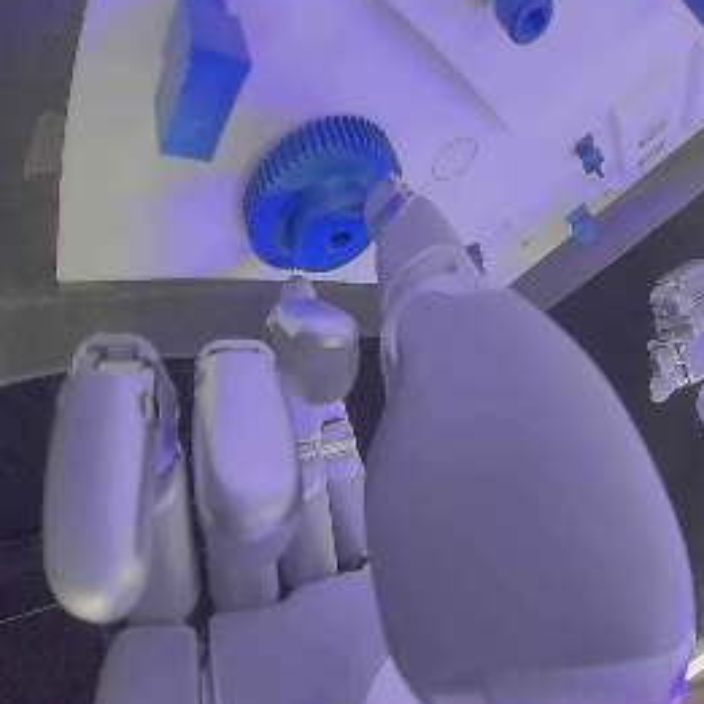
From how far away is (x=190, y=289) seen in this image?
165 millimetres

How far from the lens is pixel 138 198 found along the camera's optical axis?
0.10 m

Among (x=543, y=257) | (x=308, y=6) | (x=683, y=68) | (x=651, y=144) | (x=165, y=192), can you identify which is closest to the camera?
(x=308, y=6)

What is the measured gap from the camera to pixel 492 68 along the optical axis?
3.76 inches

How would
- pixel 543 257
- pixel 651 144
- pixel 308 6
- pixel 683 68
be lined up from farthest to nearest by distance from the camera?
pixel 543 257, pixel 651 144, pixel 683 68, pixel 308 6

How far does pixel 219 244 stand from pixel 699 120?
0.36 m

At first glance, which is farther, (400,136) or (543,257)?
(543,257)

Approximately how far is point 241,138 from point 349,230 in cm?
4.5

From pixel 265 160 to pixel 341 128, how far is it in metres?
0.03

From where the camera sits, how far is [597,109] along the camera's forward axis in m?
0.15

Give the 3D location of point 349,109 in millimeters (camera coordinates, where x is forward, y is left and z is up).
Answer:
(109, 2, 63)

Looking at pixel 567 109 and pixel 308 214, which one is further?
pixel 567 109

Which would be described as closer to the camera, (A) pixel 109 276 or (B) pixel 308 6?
(B) pixel 308 6

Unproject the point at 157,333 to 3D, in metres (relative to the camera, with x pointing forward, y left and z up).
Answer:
(0.177, 0.102, 0.008)

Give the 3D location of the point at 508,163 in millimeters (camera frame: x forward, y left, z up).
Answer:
(170, -81, 81)

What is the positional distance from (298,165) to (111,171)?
0.186ft

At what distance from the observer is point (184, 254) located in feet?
0.45

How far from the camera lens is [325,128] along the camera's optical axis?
0.11 metres

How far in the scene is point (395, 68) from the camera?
101 millimetres

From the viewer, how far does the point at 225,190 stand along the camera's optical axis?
118mm

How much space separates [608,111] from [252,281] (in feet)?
0.69

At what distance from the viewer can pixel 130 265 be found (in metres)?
0.13

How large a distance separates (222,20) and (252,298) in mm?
133
